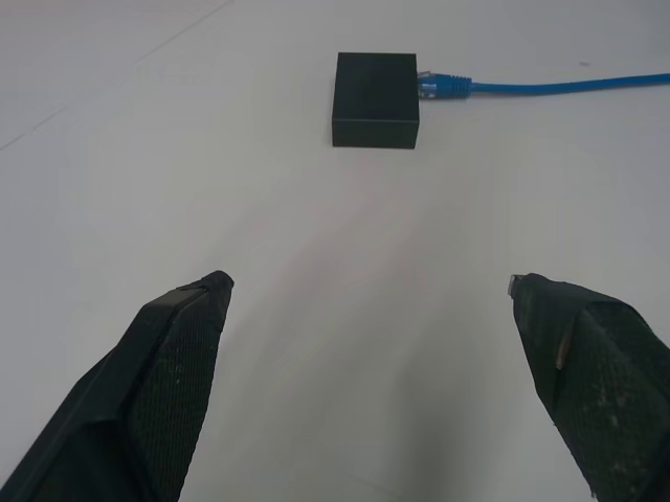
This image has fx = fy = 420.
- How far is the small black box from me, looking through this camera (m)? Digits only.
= 0.225
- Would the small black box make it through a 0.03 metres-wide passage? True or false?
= False
